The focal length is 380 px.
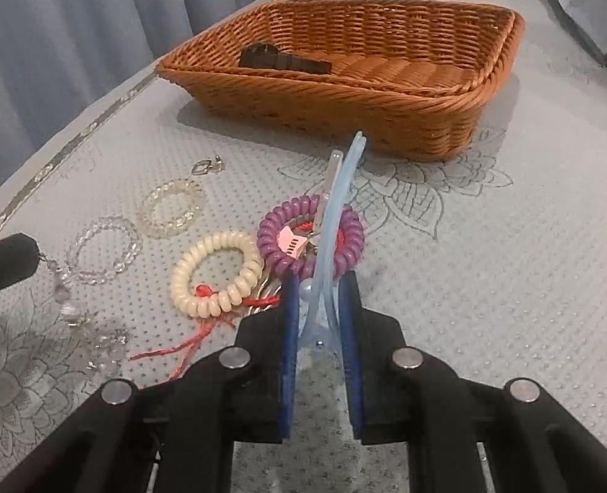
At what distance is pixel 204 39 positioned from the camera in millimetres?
329

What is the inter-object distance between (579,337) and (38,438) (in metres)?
0.27

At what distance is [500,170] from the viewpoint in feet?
0.71

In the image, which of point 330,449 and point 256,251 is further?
point 256,251

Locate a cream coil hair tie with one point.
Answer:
[216,274]

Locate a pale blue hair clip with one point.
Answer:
[335,217]

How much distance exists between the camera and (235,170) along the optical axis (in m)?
0.27

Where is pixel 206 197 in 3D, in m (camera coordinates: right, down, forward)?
(-0.066, -0.032, 0.251)

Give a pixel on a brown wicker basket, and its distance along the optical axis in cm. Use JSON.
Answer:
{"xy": [470, 95], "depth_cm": 16.2}

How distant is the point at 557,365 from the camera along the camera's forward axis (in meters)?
0.13

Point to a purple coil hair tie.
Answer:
(310,234)

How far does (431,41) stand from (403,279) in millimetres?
243

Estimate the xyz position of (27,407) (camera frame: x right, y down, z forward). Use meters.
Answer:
(-0.158, 0.100, 0.164)

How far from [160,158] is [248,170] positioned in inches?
3.68

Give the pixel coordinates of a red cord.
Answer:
[178,348]

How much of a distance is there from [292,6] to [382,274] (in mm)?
336

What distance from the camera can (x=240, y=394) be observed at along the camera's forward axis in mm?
77

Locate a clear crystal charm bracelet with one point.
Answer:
[73,311]

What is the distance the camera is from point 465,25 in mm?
273

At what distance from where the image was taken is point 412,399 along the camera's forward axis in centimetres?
7.5

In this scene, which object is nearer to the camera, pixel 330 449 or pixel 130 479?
pixel 130 479

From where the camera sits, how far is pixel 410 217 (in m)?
0.20

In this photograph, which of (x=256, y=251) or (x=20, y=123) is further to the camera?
(x=20, y=123)
